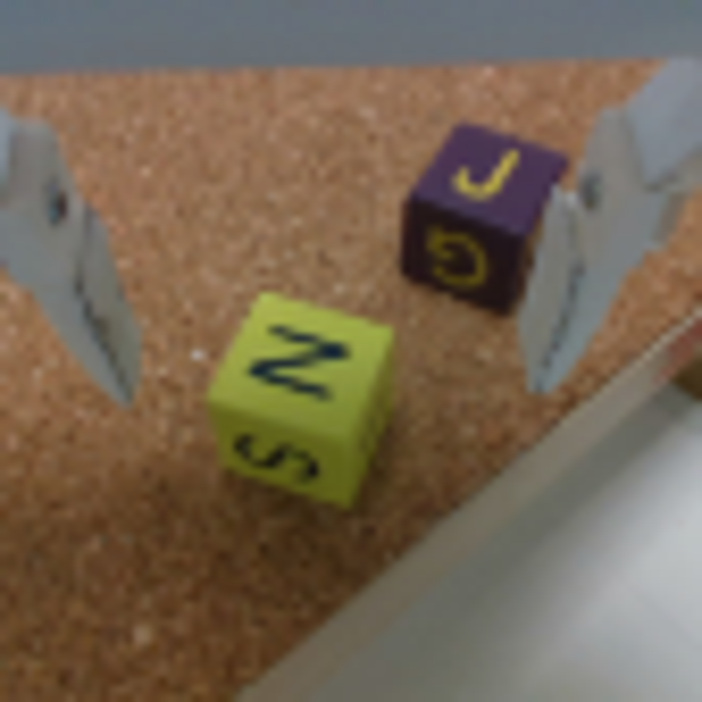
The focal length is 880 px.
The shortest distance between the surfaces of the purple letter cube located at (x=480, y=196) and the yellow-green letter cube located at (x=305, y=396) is 4.4cm.
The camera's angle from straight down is 38°.
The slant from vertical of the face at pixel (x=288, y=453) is 0°.
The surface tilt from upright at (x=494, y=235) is 2°.
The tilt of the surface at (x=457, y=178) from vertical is 90°.
